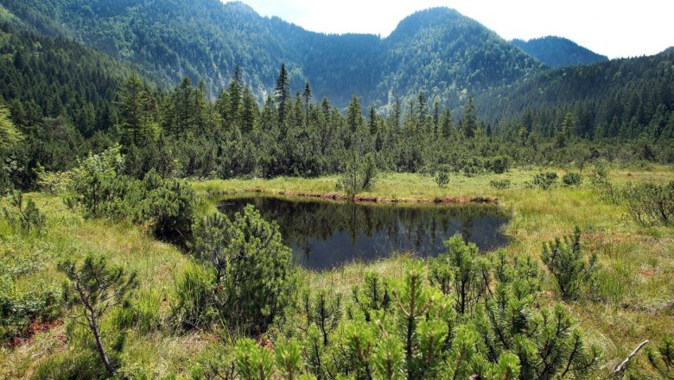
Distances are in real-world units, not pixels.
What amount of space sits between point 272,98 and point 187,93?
17915 millimetres

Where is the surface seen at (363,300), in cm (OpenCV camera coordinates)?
(20, 82, 241)

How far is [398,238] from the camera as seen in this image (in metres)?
15.2

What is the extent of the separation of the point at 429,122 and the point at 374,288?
78.1 meters

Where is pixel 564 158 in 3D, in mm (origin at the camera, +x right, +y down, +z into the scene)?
(35017, -4850, 50062)

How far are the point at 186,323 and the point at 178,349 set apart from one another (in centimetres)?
85

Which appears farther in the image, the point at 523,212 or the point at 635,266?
the point at 523,212

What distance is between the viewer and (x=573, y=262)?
5.27 meters

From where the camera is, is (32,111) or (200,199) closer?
(200,199)

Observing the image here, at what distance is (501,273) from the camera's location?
385 cm

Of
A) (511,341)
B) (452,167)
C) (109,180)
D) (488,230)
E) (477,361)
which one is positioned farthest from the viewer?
(452,167)

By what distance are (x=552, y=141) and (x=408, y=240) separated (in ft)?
255

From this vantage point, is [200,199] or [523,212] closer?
[200,199]

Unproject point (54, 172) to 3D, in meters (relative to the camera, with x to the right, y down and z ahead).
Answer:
(-20.95, -1.31, 24.09)

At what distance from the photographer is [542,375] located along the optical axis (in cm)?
199

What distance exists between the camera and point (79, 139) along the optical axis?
46.8 m

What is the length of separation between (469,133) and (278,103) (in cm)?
4244

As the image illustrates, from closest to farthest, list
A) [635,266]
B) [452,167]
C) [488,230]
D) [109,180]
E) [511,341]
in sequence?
[511,341], [635,266], [109,180], [488,230], [452,167]

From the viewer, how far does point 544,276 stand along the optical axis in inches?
265

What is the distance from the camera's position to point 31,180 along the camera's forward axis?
77.0ft

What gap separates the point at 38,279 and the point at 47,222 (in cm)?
416

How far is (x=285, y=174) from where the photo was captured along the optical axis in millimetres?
39250

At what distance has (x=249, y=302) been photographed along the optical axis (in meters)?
4.62
